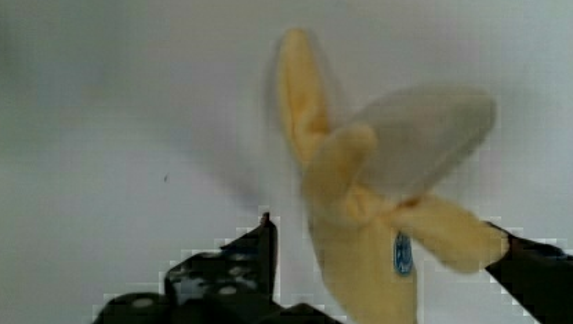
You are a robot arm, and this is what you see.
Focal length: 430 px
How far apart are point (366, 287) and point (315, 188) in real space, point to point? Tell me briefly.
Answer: The distance from point (366, 287) to point (315, 188) is 4.7 cm.
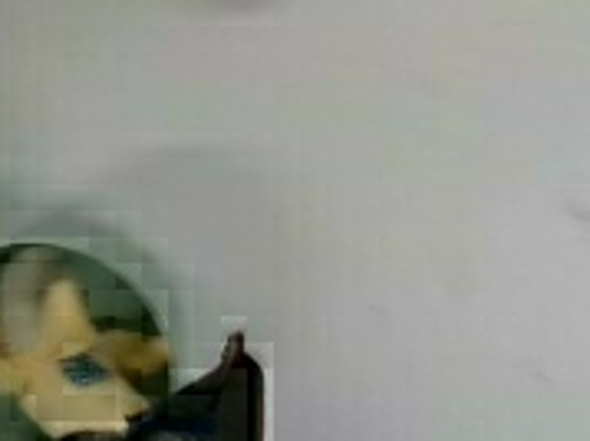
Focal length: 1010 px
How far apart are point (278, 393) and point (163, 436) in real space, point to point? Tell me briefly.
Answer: The distance from point (278, 393) to point (163, 436) is 33.2 cm.
